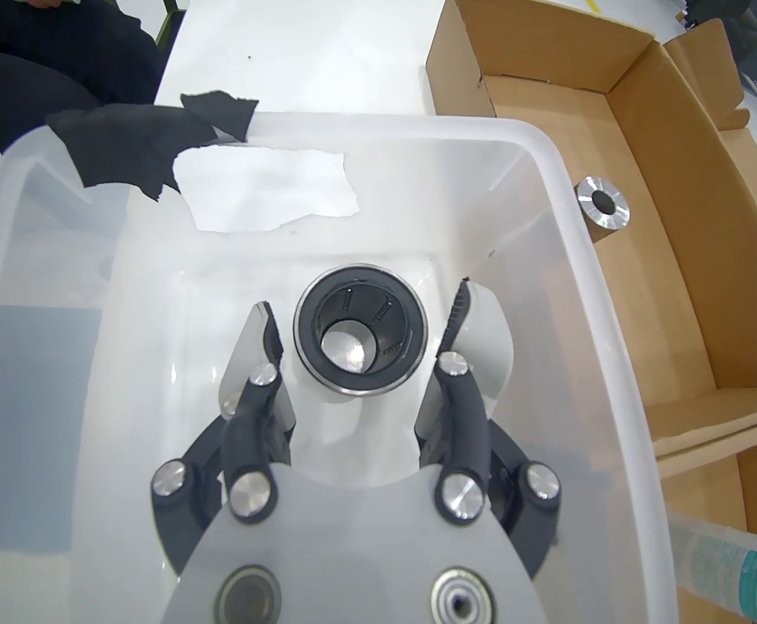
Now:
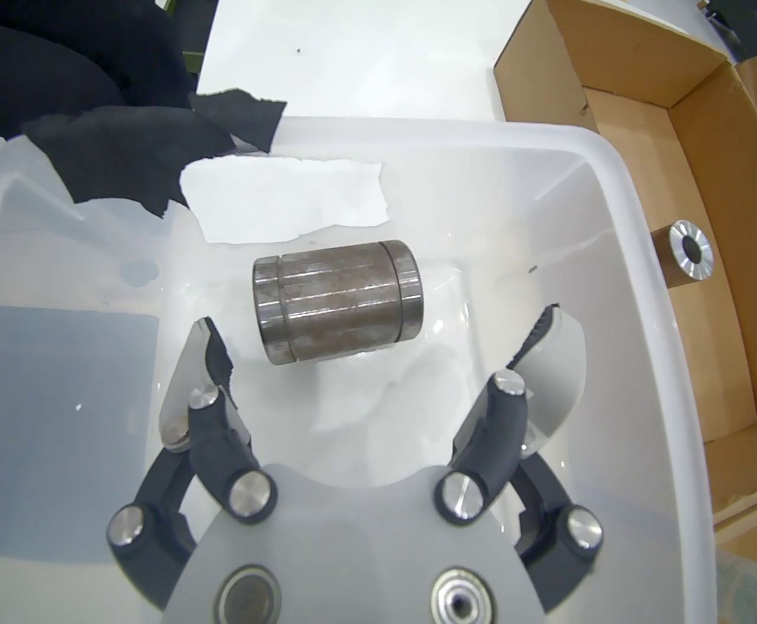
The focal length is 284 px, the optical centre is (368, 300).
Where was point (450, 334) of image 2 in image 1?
hidden
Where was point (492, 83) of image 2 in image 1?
[424, 79]
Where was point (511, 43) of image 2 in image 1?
[436, 40]
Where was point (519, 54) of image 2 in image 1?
[441, 48]
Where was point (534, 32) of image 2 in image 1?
[448, 26]
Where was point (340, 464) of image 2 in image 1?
hidden
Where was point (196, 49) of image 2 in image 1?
hidden
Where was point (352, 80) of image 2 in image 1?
[295, 81]
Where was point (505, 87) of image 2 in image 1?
[434, 80]
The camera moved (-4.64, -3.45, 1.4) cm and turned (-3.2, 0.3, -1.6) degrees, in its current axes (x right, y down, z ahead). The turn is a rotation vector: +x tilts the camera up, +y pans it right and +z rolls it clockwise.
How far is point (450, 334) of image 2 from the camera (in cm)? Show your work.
Same point in image 1: hidden, so can't triangulate
Estimated depth ~ 17.3 cm
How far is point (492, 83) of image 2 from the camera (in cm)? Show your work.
Same point in image 1: (424, 79)
Lens distortion: too large to triangulate
Estimated depth ~ 22.6 cm
